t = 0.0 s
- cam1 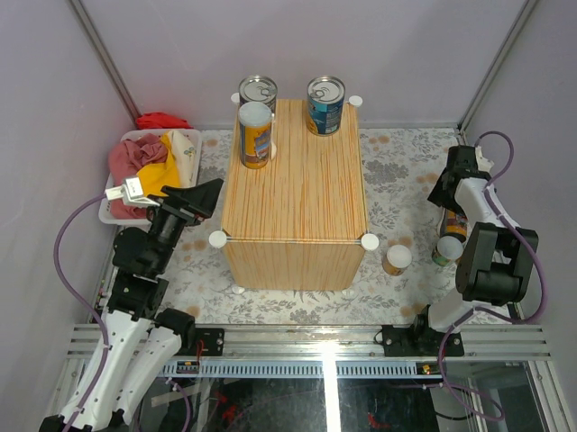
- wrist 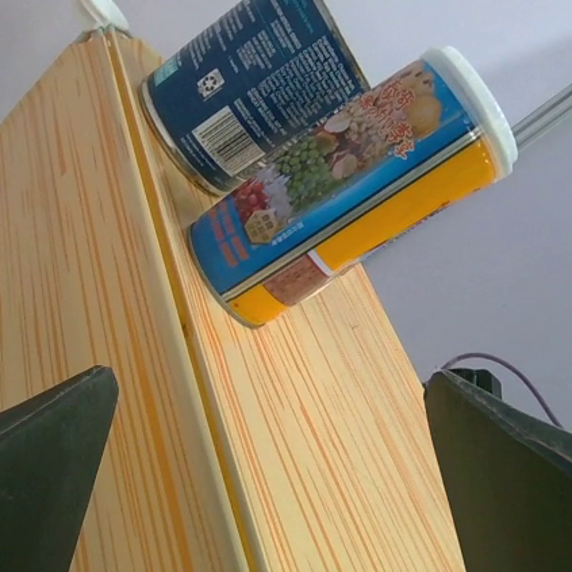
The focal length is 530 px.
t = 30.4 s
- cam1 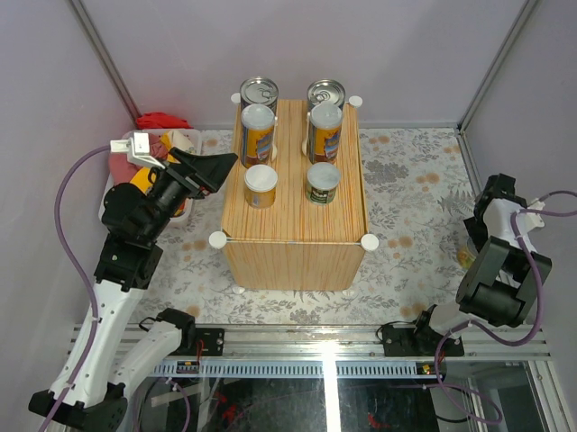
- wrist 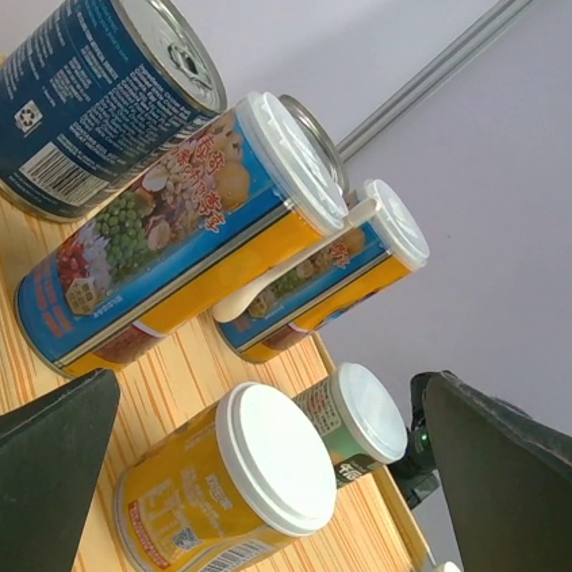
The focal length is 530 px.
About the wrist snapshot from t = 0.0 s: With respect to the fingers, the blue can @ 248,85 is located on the left.
